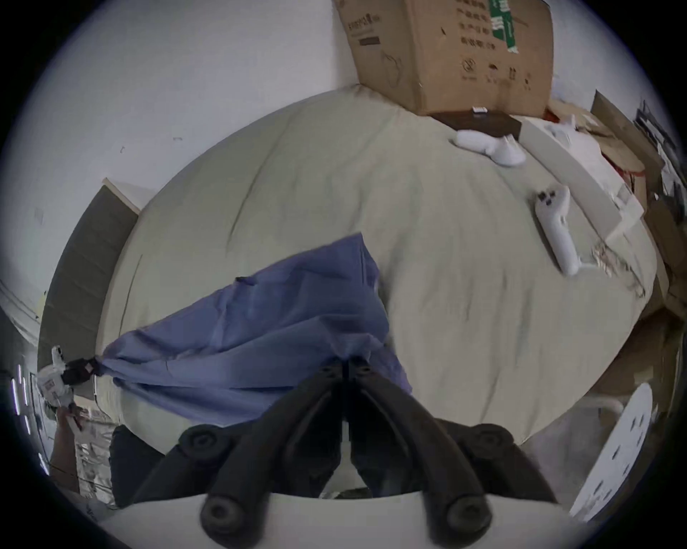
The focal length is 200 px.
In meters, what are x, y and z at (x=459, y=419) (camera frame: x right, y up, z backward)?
(0.104, -0.129, -0.130)

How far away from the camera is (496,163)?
0.244 m

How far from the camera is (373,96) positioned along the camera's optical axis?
1.642 feet

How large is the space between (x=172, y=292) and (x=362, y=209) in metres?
0.374

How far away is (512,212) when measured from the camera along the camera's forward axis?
200mm

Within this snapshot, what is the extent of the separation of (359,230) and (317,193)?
0.347 feet

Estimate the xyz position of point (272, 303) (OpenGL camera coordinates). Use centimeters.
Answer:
(-7.7, -3.2, -21.3)

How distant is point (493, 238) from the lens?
19.4cm

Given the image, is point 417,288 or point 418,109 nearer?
point 417,288

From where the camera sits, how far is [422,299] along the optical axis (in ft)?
0.619

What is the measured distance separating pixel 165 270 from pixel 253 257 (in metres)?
0.285

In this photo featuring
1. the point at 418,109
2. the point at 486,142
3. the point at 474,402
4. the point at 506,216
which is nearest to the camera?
the point at 474,402

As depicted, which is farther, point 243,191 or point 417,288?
point 243,191

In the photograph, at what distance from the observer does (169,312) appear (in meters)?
0.277

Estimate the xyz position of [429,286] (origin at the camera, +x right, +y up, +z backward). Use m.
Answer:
(0.087, -0.012, -0.192)

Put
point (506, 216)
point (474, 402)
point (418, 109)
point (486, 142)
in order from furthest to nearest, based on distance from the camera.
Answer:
point (418, 109) → point (486, 142) → point (506, 216) → point (474, 402)

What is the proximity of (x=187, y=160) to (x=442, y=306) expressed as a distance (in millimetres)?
1277

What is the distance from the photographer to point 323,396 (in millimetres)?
72

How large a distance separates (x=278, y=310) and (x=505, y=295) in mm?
240

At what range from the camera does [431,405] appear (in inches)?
5.67

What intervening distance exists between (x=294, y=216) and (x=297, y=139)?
0.292 meters

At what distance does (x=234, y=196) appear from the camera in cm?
37.3
